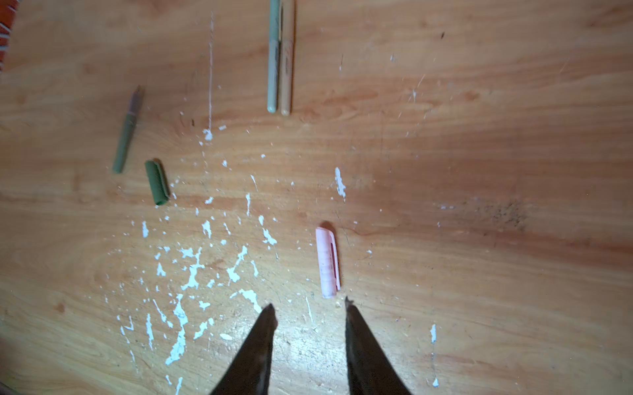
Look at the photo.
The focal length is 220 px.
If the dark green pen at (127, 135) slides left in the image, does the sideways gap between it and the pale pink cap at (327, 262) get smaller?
No.
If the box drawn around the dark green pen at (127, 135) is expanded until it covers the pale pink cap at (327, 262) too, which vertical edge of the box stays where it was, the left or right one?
Left.
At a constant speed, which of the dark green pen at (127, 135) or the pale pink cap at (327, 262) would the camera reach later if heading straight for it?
The dark green pen.
